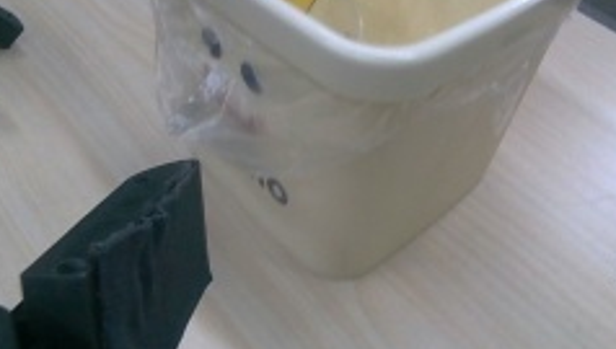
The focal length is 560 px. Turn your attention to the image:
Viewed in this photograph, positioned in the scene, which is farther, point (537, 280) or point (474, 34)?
point (537, 280)

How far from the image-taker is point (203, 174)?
33.5 centimetres

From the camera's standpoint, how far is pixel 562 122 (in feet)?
1.239

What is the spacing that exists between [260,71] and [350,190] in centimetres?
5.9

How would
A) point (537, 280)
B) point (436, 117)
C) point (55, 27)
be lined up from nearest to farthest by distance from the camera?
point (436, 117) → point (537, 280) → point (55, 27)

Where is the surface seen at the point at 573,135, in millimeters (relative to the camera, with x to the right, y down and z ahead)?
(182, -27, 369)

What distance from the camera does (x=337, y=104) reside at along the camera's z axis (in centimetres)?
19.0

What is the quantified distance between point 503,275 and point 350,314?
0.283 feet

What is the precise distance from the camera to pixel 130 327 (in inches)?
2.85

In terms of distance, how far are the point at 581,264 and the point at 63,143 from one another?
0.302 metres

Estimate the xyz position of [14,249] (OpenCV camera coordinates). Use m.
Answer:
(-0.143, 0.036, 0.293)

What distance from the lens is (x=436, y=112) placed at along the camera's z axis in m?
0.206

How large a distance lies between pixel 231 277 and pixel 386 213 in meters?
0.087

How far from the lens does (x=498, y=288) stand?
0.291 m

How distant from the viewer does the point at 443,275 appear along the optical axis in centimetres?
29.4

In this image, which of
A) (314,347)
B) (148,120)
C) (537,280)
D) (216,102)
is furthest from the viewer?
(148,120)

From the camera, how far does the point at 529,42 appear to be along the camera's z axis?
0.716 ft

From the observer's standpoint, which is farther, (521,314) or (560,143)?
(560,143)

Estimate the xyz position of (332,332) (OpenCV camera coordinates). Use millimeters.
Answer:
(13, 75, 271)

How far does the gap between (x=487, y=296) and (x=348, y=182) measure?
11.6 centimetres

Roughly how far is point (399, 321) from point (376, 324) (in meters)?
0.012

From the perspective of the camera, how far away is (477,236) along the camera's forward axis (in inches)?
12.24

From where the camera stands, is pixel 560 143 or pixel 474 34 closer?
pixel 474 34
